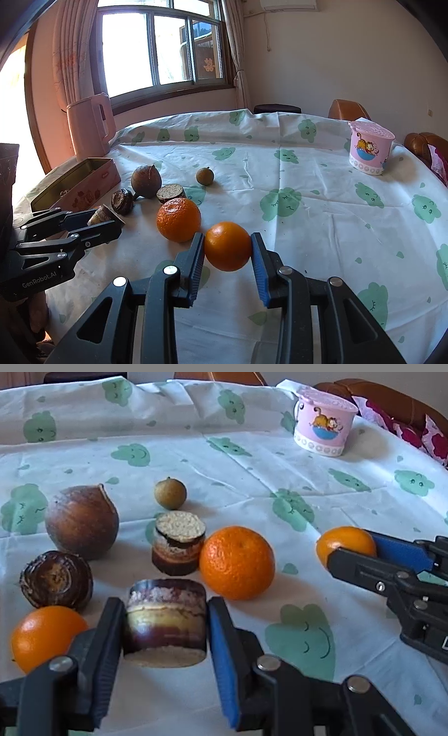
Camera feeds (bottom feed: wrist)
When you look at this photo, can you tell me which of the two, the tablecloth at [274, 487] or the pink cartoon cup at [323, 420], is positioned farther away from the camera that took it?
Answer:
The pink cartoon cup.
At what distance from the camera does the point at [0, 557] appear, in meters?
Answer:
0.167 m.
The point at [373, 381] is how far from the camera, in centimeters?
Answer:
243.6 cm.
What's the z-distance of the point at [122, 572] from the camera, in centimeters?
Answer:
18.6 cm.
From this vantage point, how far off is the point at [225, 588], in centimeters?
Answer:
17.4 cm.
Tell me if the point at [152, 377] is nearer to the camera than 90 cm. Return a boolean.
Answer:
False
